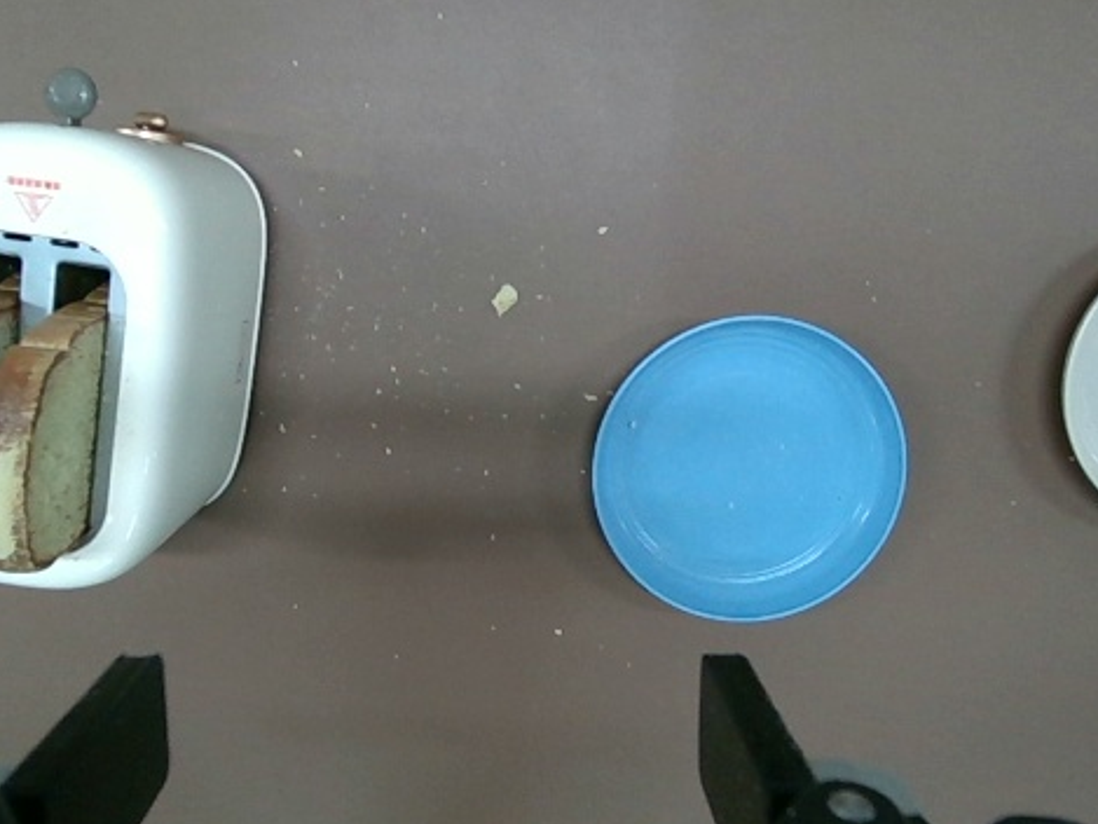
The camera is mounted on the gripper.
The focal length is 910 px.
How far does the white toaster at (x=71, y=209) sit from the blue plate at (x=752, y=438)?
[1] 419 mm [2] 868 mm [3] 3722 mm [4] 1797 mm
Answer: 1
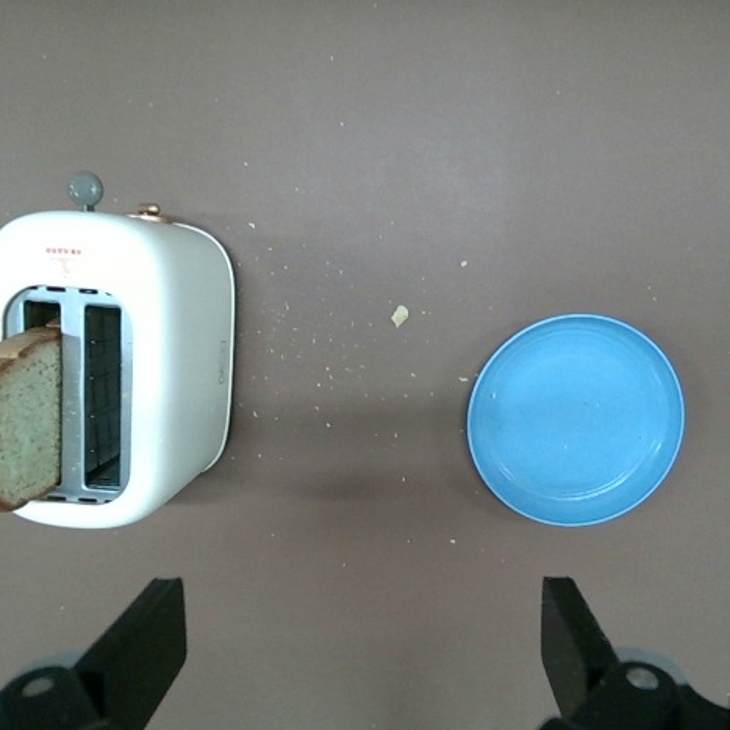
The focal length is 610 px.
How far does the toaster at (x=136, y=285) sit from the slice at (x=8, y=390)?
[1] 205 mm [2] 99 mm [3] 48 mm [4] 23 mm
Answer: 2
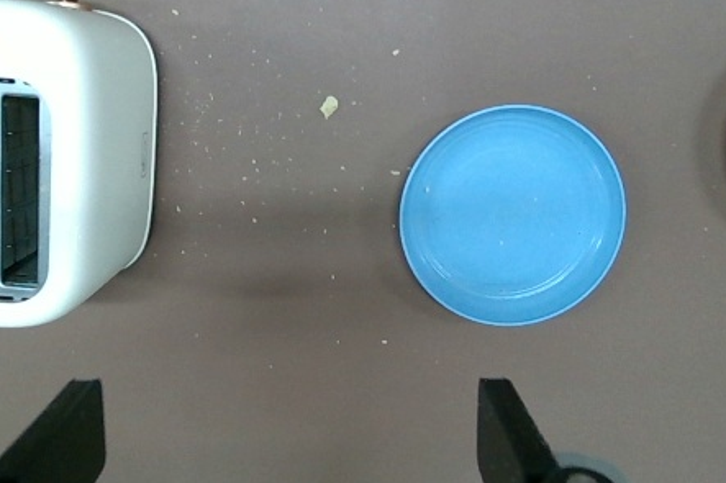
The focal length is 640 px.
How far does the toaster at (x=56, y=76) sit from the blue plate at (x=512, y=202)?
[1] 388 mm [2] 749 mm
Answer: 1
